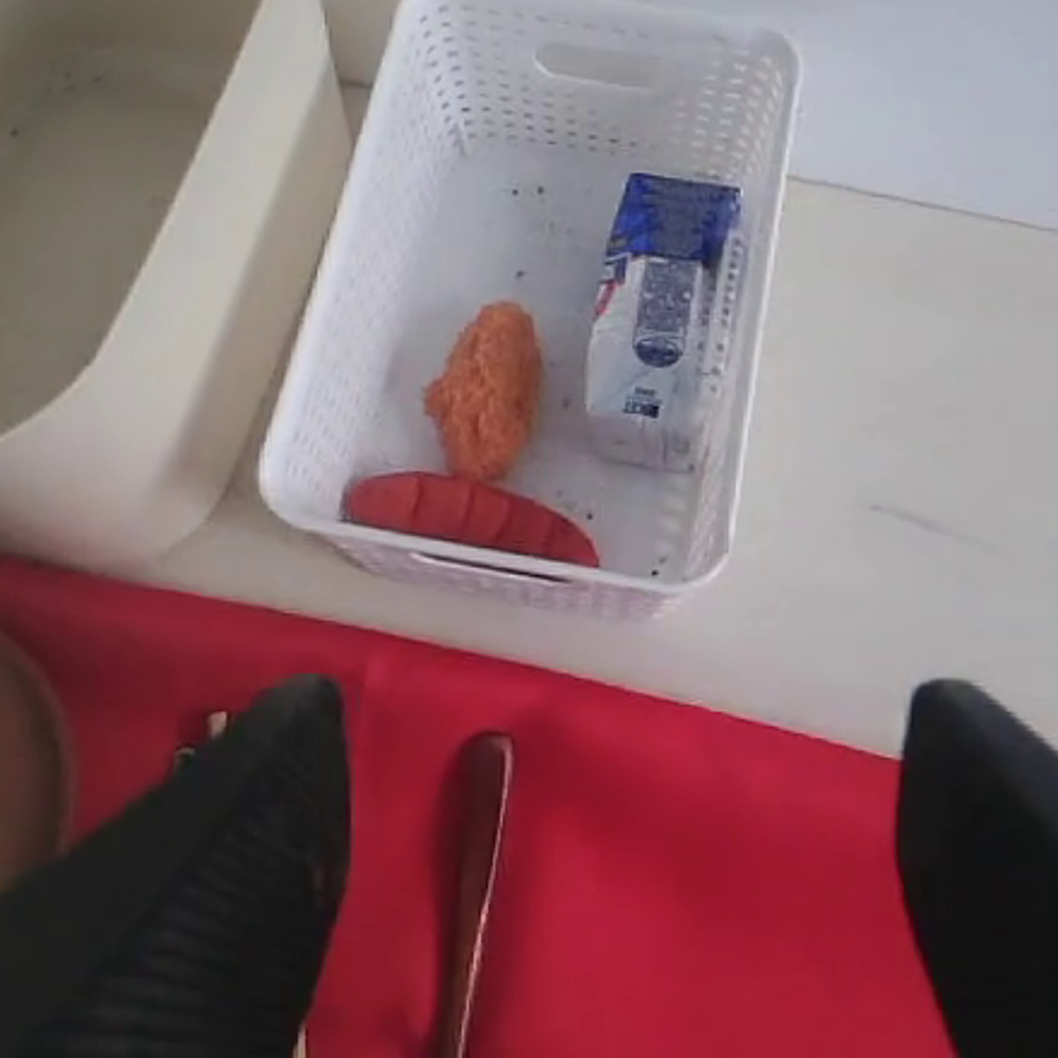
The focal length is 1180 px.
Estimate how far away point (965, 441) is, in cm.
46.3
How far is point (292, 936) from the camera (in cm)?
10.1
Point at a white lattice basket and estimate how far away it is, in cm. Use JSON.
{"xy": [520, 102], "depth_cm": 48.1}
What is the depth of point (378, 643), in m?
0.419
